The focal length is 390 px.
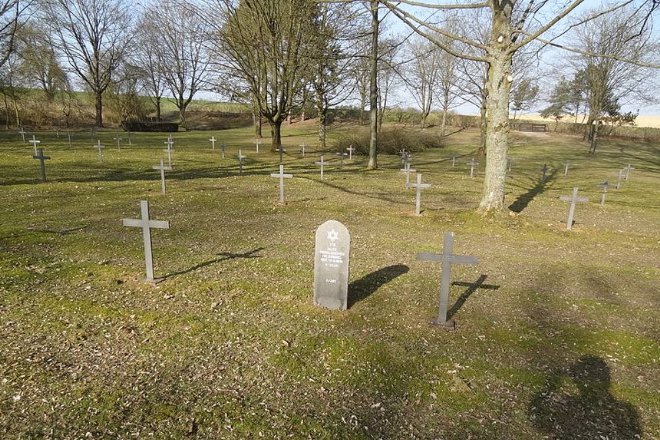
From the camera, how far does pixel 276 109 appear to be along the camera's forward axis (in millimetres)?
22062

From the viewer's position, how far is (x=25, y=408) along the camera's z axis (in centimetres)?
327

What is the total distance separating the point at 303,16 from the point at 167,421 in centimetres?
1974

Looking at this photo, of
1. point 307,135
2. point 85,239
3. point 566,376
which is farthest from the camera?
point 307,135

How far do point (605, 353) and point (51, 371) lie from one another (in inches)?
229

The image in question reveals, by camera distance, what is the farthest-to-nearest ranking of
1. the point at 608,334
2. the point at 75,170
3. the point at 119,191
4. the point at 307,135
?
the point at 307,135 > the point at 75,170 > the point at 119,191 > the point at 608,334

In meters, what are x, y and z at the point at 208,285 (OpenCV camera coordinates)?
(-1.81, 0.98, 5.80)

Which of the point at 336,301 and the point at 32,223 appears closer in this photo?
the point at 336,301

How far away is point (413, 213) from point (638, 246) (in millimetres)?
5138

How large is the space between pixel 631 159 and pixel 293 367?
3941 cm

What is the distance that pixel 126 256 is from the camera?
688 centimetres

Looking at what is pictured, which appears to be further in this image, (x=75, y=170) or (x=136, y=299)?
(x=75, y=170)

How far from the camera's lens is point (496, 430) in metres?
3.24

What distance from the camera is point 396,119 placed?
60188 millimetres

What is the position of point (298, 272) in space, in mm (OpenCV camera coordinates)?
(-521, 877, 6488)

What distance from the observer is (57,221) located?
8750 millimetres

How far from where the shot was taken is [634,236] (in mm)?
9508

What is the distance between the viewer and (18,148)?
2281cm

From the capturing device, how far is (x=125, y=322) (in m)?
4.71

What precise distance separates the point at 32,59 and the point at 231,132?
20.0 meters

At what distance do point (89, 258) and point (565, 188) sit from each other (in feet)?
60.5

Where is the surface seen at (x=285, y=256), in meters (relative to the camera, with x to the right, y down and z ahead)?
(-0.83, 0.69, 7.24)

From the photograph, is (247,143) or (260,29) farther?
(247,143)
